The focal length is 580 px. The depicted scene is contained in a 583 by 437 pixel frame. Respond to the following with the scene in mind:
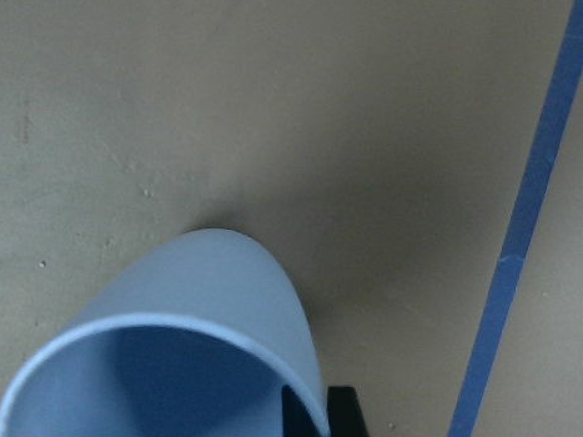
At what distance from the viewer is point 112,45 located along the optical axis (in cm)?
20.7

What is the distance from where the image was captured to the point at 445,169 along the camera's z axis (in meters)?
0.218

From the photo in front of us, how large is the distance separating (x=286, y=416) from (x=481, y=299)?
0.394ft

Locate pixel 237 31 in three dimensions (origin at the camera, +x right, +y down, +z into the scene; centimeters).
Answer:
(-1.9, -6.6, 20.5)

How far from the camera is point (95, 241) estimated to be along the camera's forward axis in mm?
227

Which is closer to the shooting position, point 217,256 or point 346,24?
point 217,256

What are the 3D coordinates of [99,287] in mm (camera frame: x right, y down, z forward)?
(-78, 28, 233)

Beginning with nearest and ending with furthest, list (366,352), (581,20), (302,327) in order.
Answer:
(302,327) < (581,20) < (366,352)

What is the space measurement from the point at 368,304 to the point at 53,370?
4.84 inches

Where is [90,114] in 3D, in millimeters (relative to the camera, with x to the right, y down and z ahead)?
(-75, -39, 214)

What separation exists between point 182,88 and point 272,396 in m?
0.114

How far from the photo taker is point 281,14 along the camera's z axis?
20.3 centimetres

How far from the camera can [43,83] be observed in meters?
0.210

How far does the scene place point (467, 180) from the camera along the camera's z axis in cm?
21.9

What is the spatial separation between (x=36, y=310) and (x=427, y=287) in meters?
0.158

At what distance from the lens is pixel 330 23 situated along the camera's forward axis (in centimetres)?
20.4

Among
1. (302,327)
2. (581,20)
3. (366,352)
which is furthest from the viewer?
(366,352)

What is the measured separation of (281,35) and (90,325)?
0.127 metres

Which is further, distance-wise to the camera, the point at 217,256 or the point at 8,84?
the point at 8,84

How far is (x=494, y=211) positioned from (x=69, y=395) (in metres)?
0.161

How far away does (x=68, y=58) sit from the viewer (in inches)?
8.19

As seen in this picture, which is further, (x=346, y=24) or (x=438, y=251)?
(x=438, y=251)

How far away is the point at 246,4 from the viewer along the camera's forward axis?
0.203 metres
